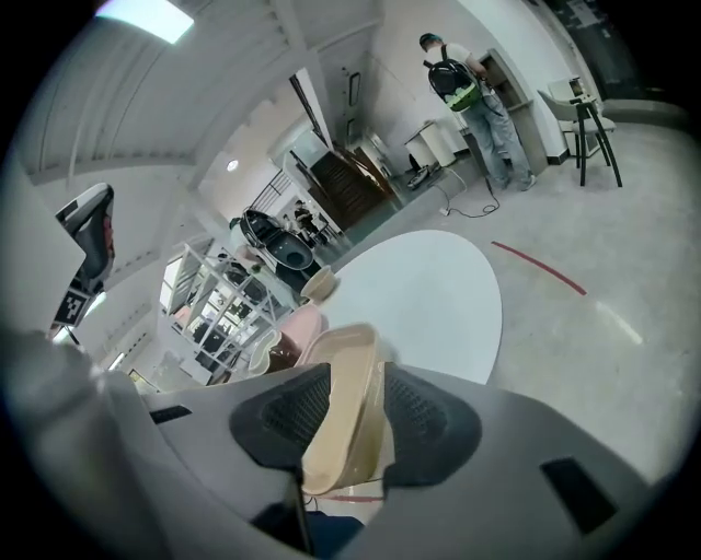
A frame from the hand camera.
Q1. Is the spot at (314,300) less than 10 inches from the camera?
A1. nope

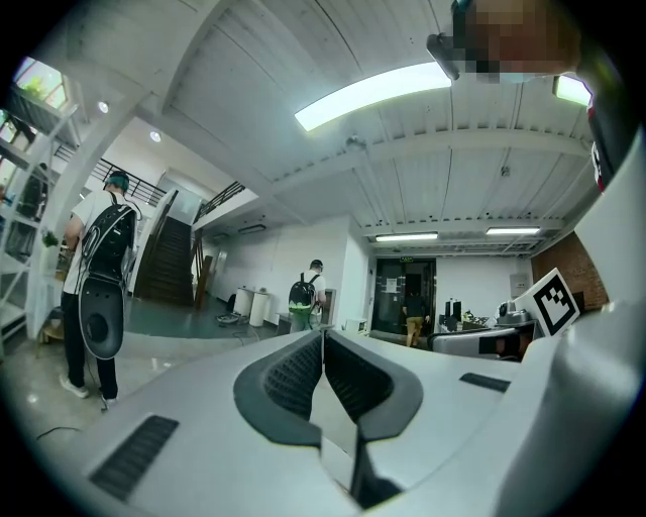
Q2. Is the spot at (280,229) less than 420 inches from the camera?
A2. yep

